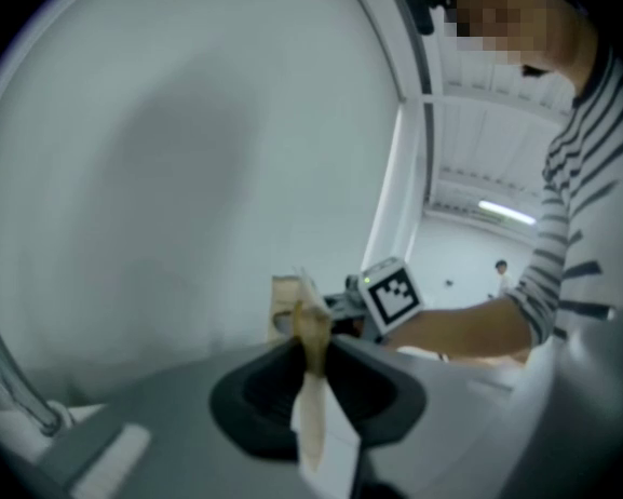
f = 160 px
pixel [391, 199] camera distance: 42.6 in
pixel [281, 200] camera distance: 16.1 in
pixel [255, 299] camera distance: 16.2 in
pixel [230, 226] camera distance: 12.4 in
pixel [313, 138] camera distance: 17.3 in
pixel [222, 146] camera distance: 10.1 in
